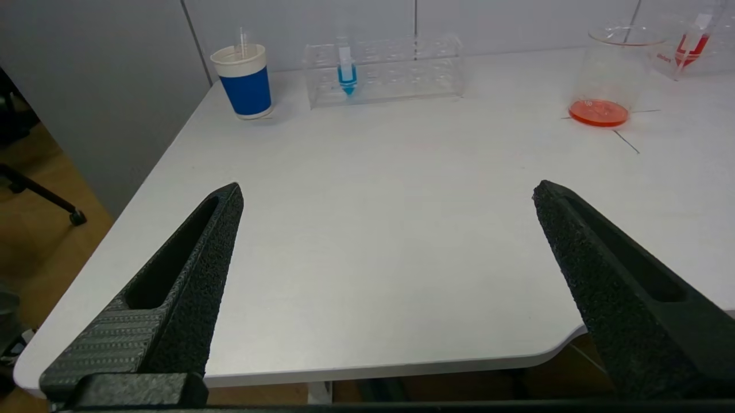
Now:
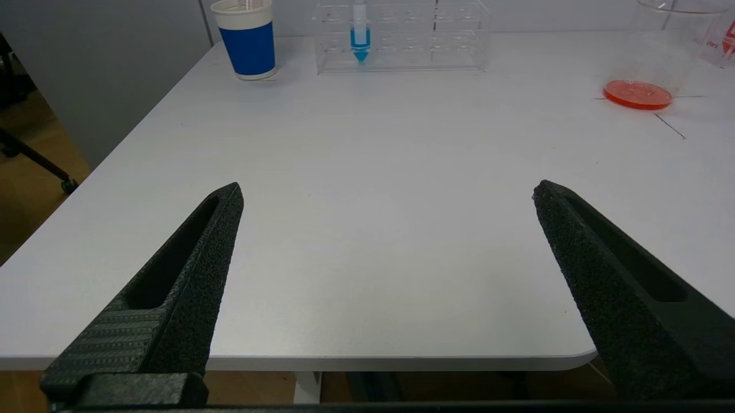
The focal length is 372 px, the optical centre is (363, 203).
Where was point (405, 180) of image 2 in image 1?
[393, 208]
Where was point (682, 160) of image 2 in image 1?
[635, 174]
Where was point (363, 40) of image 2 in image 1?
[349, 77]
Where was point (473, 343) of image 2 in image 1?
[453, 349]
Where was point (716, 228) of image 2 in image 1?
[659, 235]
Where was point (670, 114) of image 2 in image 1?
[627, 130]
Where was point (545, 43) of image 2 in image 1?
[518, 65]
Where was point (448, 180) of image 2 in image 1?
[430, 206]
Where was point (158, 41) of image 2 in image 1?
[160, 82]
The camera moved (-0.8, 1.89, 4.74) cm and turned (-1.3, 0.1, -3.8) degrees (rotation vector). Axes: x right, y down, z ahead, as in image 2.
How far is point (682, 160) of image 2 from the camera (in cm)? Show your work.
In image 1: (635, 174)
Lens distortion: small
Without the rotation = (635, 174) rotated by (1.3, -0.1, 3.8) degrees = (636, 184)
Disparity in x = 636 - 682 = -46 px
Pixels from centre = 636 - 363 = 273 px
Depth = (focal length * move right - pixels from centre * move ahead) / disparity = (372 * (-0.8) - 273 * 4.74) / (-46) = (-297.6 - 1294.02) / (-46) = -1591.62 / (-46) = 34.6 cm
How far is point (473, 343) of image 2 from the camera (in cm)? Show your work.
In image 1: (453, 349)
Lens distortion: small
Without the rotation = (453, 349) rotated by (1.3, -0.1, 3.8) degrees = (442, 345)
Disparity in x = 442 - 473 = -31 px
Pixels from centre = 442 - 363 = 79 px
Depth = (focal length * move right - pixels from centre * move ahead) / disparity = (372 * (-0.8) - 79 * 4.74) / (-31) = (-297.6 - 374.46) / (-31) = -672.06 / (-31) = 21.7 cm
